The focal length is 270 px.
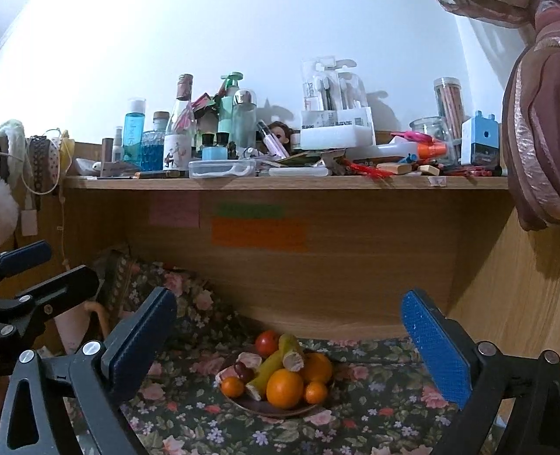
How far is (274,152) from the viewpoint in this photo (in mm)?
414

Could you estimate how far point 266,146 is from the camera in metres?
0.425

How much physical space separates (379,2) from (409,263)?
1.930 ft

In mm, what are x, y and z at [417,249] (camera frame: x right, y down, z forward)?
(273, 47, 484)

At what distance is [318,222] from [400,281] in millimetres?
210

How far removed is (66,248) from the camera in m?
0.427

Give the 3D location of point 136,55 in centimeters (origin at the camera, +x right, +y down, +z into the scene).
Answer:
(-41.3, -48.0, 57.0)

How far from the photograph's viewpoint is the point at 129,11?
553 mm

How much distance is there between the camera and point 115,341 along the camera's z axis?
6.7 centimetres

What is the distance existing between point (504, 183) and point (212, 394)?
52.0 centimetres

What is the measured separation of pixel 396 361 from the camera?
438 mm

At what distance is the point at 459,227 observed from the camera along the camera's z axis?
44.6 cm

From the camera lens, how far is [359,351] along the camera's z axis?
1.587 ft

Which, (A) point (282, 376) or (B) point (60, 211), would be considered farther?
(B) point (60, 211)

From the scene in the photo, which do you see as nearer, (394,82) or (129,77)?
(394,82)

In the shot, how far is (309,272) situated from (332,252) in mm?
64
